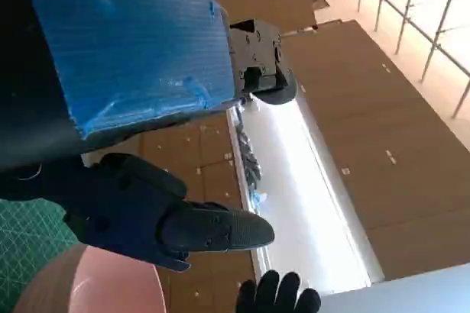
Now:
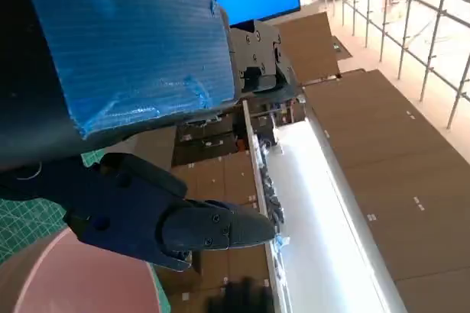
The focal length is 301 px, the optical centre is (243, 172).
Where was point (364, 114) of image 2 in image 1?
[340, 67]
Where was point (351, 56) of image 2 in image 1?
[328, 5]
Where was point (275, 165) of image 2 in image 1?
[251, 122]
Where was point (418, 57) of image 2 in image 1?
[396, 7]
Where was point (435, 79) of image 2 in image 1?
[411, 30]
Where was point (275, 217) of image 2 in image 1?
[252, 175]
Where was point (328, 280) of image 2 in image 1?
[303, 232]
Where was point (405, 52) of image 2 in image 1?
[383, 1]
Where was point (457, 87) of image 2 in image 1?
[432, 38]
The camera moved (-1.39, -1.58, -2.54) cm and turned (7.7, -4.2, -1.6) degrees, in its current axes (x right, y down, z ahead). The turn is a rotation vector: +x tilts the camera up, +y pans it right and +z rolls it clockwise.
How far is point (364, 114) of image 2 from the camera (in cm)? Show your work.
Match in image 1: (340, 67)
Lens distortion: small
Corrected for the turn = (340, 67) rotated by (-7.7, 4.2, 1.6) degrees = (363, 111)
Shift in y = 111 − 114 = -3 px, too small to triangulate
Estimated depth ≈ 261.7 cm
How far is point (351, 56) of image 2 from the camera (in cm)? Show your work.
Match in image 1: (328, 5)
Lens distortion: small
Corrected for the turn = (328, 5) rotated by (-7.7, 4.2, 1.6) degrees = (350, 54)
Shift in y = 54 − 56 = -2 px, too small to triangulate
Estimated depth ≈ 378.6 cm
